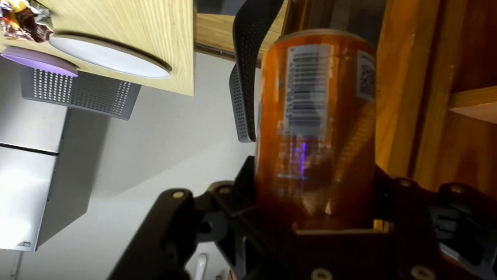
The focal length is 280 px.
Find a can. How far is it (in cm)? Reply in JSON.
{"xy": [315, 154], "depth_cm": 11.6}
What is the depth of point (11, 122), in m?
1.607
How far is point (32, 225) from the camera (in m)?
1.687
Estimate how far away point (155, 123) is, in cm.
253.7
